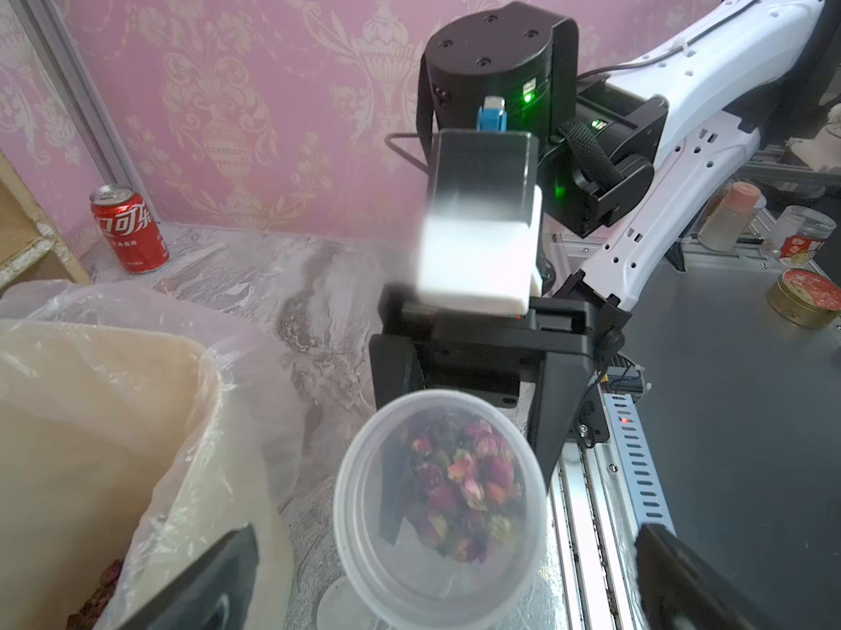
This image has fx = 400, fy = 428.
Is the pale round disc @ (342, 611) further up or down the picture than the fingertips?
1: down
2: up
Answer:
1
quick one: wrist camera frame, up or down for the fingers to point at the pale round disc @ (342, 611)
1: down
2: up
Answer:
1
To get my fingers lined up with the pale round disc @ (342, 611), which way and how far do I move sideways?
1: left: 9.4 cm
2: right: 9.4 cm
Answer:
1
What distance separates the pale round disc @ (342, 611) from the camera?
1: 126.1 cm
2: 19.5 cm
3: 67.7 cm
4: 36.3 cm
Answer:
4
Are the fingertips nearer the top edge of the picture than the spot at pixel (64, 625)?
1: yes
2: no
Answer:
1
